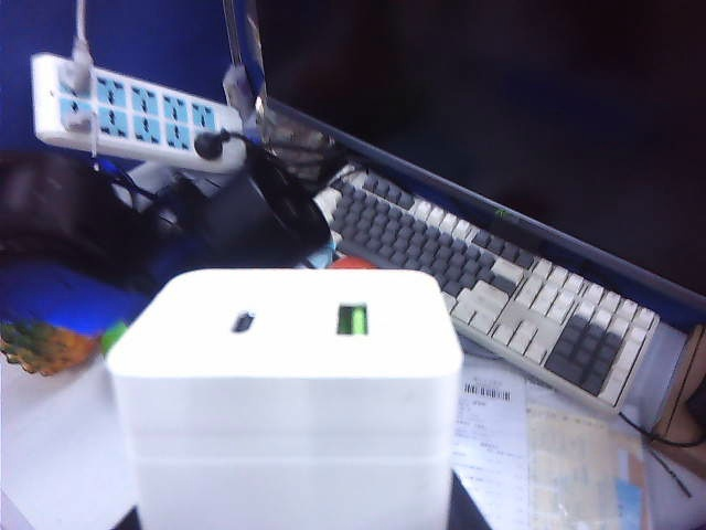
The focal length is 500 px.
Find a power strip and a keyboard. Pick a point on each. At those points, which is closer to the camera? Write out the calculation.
Power strip: pixel (143, 120), depth ~ 64.6 cm
Keyboard: pixel (581, 337), depth ~ 56.0 cm
Comparison: 56.0 < 64.6
Closer to the camera: keyboard
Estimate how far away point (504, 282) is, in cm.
60.3
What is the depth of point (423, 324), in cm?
8.0
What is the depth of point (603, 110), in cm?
36.6
